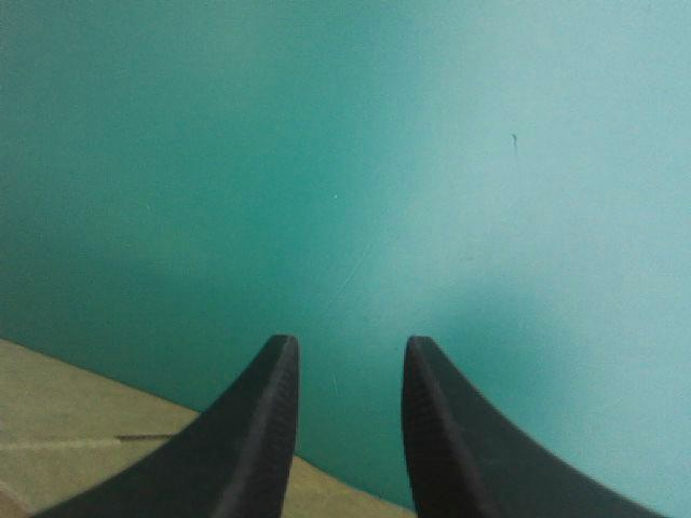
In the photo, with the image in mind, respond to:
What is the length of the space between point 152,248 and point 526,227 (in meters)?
0.210

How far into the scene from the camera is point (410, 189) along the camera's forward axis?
11.07 inches

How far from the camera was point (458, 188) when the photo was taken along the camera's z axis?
275 millimetres

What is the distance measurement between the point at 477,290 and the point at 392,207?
61 mm

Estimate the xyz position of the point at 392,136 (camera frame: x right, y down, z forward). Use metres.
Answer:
(0.026, -0.053, 0.287)

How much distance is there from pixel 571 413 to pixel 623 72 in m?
0.165

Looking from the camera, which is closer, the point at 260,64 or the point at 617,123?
the point at 617,123

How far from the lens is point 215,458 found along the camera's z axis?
0.072m

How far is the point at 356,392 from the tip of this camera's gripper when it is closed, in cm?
16.0

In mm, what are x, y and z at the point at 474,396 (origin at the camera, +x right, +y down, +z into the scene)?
(22, 28, 92)

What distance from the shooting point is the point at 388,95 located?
0.956 ft

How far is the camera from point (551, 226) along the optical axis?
0.261 m

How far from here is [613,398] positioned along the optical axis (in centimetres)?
24.4

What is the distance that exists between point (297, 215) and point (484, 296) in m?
0.108

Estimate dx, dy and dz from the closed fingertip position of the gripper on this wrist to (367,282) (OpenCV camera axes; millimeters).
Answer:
(11, -7, 158)

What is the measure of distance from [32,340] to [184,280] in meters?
0.107

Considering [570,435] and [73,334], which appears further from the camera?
[73,334]

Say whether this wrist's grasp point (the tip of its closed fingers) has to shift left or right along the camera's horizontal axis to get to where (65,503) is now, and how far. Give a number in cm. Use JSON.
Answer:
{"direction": "left", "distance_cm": 3.3}

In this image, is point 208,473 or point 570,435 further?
point 570,435

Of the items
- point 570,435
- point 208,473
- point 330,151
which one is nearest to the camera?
point 208,473

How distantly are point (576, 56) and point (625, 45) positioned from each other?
2.3 cm

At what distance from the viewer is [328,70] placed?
302mm

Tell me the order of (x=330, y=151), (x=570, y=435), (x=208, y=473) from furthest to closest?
(x=330, y=151) > (x=570, y=435) > (x=208, y=473)

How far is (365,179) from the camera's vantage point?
28.8 centimetres

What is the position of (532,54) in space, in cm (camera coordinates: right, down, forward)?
(9.6, -9.2, 27.4)

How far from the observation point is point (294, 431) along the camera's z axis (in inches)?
4.57

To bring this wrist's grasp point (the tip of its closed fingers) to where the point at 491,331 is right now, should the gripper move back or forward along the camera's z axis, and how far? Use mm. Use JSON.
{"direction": "forward", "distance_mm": 139}
